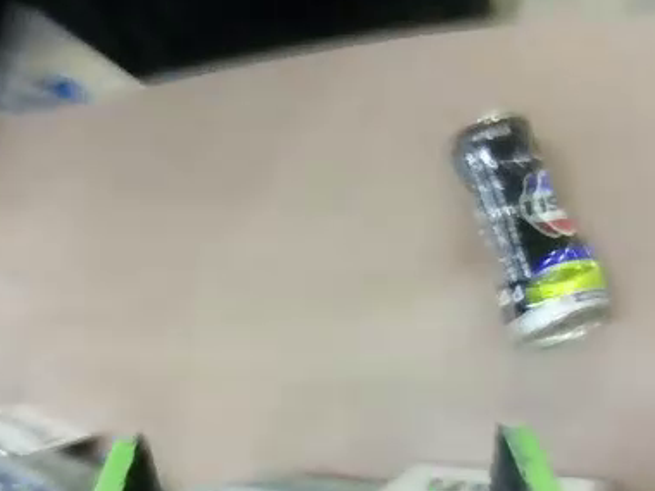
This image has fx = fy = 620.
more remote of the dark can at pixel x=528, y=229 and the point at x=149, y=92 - the point at x=149, y=92
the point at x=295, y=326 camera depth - 0.436 m
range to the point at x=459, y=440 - 0.358 m
